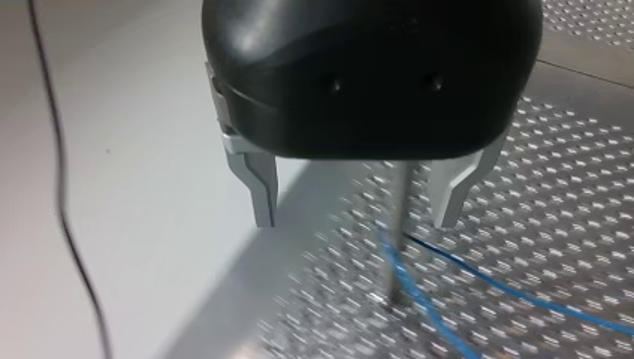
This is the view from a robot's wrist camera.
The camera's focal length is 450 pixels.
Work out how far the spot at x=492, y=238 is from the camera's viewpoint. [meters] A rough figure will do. roughly 0.35 meters
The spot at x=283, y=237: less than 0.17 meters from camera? no
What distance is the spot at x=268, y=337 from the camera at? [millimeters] roughly 303 millimeters
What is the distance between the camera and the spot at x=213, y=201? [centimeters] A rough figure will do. roughly 38 centimeters
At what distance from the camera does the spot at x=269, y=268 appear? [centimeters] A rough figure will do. roughly 33 centimeters
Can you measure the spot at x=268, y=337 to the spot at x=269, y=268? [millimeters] roughly 51 millimeters
